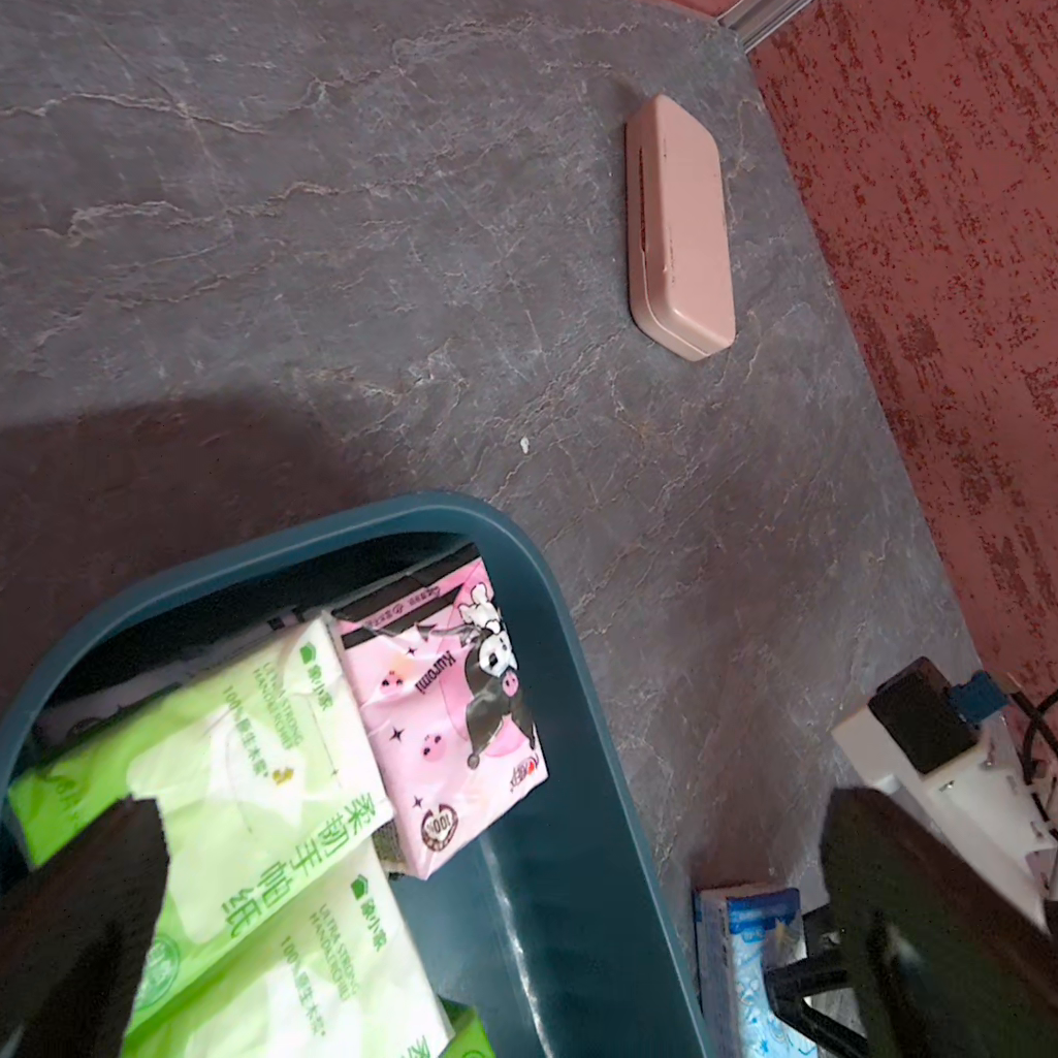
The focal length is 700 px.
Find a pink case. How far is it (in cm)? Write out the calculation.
Position in the image: (679, 302)
Edges: (662, 95), (687, 359)
Size in the image = √((687 - 662)² + (359 - 95)²) = 265 px
Actual size ≈ 16.8 cm
Depth = focal length · actual size / size in the image = 700 · 16.8 / 265 = 44.4 cm
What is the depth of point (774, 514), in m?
0.465
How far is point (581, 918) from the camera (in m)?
0.236
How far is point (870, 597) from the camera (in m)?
0.522
